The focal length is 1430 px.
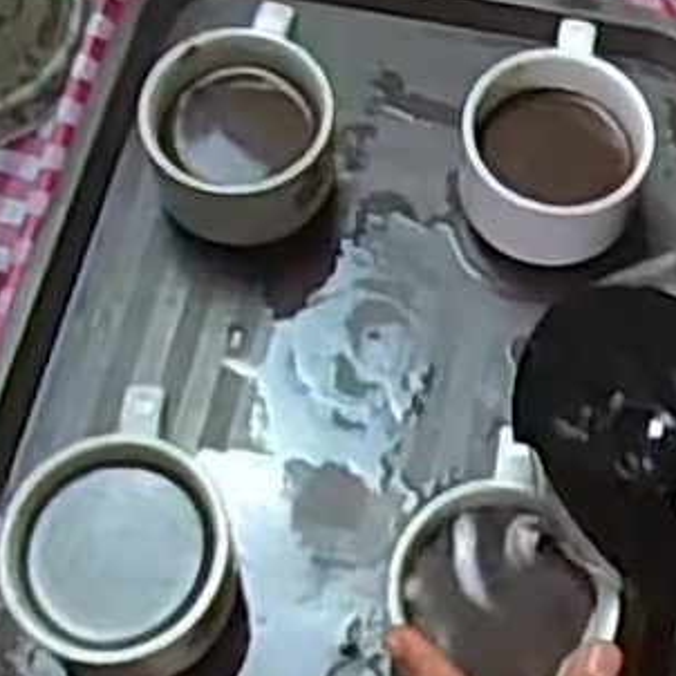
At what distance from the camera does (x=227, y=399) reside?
0.621 metres

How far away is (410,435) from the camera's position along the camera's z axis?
612mm

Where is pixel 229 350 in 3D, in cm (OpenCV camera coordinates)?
(-4.7, 0.5, 63.2)

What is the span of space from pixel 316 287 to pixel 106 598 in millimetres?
178

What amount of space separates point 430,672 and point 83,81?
1.049 feet

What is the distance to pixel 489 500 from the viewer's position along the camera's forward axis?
1.773ft

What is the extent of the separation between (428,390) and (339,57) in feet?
0.563

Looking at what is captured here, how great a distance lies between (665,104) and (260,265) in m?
0.210

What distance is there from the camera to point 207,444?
24.09 inches

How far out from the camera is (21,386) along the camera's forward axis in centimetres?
61.6

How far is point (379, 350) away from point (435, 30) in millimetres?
168

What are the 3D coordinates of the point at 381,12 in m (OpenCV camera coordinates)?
(0.021, -0.159, 0.689)

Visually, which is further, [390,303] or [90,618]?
[390,303]

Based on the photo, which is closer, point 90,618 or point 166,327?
point 90,618

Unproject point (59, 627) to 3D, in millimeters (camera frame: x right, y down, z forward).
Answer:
(-96, 100, 521)

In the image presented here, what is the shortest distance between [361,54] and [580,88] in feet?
0.384

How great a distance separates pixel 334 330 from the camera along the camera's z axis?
634mm

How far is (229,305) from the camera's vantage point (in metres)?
0.640

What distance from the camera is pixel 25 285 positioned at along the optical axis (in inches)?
24.45

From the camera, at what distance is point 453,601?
525mm
